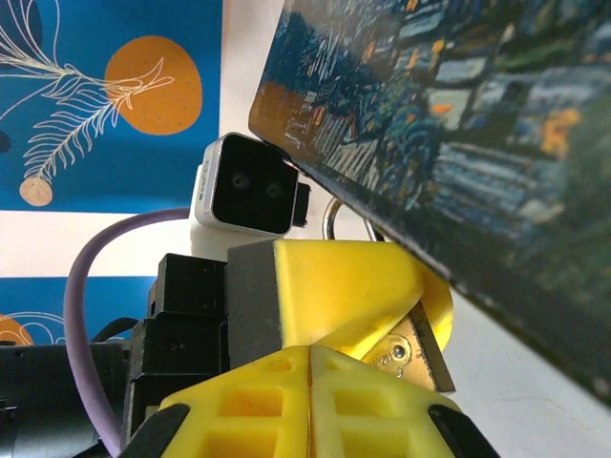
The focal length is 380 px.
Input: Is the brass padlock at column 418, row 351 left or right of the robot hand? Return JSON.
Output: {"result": "right"}
